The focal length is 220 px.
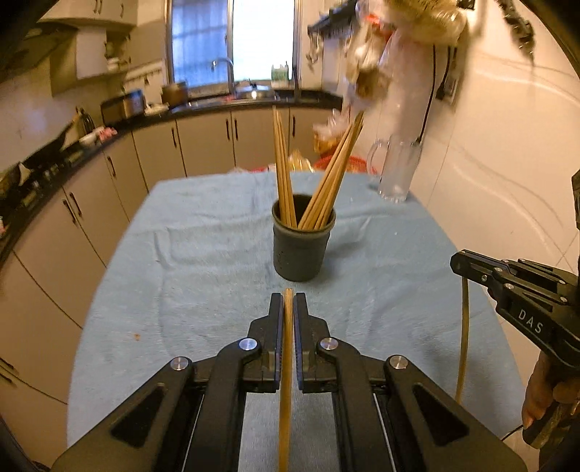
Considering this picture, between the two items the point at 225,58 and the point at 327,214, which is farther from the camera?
the point at 225,58

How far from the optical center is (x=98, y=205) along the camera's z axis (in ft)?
2.81

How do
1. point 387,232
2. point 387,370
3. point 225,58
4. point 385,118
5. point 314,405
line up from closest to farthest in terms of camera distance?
point 387,370, point 314,405, point 387,232, point 385,118, point 225,58

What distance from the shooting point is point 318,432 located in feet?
0.56

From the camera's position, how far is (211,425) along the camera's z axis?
41mm

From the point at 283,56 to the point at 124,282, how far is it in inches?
79.49

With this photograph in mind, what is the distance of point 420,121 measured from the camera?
577mm

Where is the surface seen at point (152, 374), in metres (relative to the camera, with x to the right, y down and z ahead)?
(-0.167, 0.163, 0.199)

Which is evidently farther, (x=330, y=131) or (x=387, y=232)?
(x=330, y=131)

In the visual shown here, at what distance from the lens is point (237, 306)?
11.27 inches

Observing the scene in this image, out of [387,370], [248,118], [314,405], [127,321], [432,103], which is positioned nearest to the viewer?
[387,370]

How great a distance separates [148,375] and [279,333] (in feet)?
0.78

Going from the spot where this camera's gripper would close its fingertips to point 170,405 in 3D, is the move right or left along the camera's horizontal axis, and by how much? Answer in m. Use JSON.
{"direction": "left", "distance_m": 0.034}

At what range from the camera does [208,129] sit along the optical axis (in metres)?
1.23

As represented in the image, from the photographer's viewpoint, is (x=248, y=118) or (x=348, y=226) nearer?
(x=348, y=226)

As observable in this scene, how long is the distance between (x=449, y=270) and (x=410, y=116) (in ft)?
1.95

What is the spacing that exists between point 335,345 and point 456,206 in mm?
636

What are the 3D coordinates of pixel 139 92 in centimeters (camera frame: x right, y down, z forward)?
(-104.7, -104.6, 103.4)

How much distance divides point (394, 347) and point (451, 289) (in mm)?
170

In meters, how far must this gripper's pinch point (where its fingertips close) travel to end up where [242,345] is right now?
0.06

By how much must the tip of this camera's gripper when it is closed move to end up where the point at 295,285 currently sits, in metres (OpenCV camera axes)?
(0.010, 0.028, 0.187)

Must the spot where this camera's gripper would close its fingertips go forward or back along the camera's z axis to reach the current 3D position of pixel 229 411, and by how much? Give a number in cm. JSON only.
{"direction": "back", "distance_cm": 8.4}

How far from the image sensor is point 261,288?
1.019ft

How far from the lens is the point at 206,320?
0.876ft

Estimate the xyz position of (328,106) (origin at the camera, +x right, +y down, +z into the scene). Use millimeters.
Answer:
(255, -859, 1216)

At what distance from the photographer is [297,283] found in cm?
32.1

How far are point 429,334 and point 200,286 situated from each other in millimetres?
341
